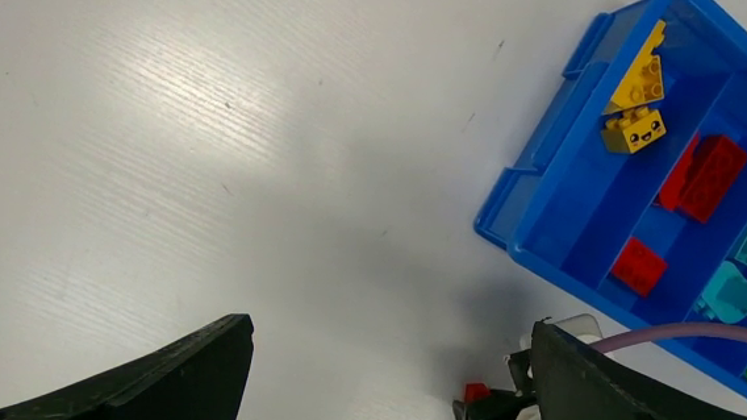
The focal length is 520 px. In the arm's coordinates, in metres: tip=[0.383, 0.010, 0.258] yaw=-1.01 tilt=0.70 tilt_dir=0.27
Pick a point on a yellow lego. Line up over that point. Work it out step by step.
Yellow lego: pixel (626, 133)
Where the gripper would land: (325, 226)
Offset right in the image ≈ 0.216 m
Offset up in the image ≈ 0.068 m
Image right, in the arm's axes = (cos(yaw), sin(yaw)) = (cos(-1.01), sin(-1.01)) = (0.532, -0.847)
Image up, in the arm's axes = (-sin(yaw), cos(yaw)) = (0.847, 0.532)
Move = offset right × image right + offset up × image up = 0.216 × (0.532, -0.847) + 0.068 × (0.847, 0.532) = (0.173, -0.147) m
New position = tip + move = (0.383, 0.010) + (0.173, -0.147) = (0.556, -0.137) m
Distance to move = √(0.173² + (-0.147)²) = 0.227 m
Lined up already (within 0.02 m)? 0.227 ≥ 0.02, so no
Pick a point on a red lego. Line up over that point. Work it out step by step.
Red lego: pixel (638, 265)
Where the gripper would land: (325, 226)
Offset right in the image ≈ 0.234 m
Offset up in the image ≈ -0.029 m
Image right, in the arm's axes = (cos(yaw), sin(yaw)) = (cos(-1.01), sin(-1.01)) = (0.532, -0.847)
Image up, in the arm's axes = (-sin(yaw), cos(yaw)) = (0.847, 0.532)
Move = offset right × image right + offset up × image up = 0.234 × (0.532, -0.847) + (-0.029) × (0.847, 0.532) = (0.100, -0.214) m
New position = tip + move = (0.383, 0.010) + (0.100, -0.214) = (0.483, -0.204) m
Distance to move = √(0.100² + (-0.214)²) = 0.236 m
Lined up already (within 0.02 m)? 0.236 ≥ 0.02, so no
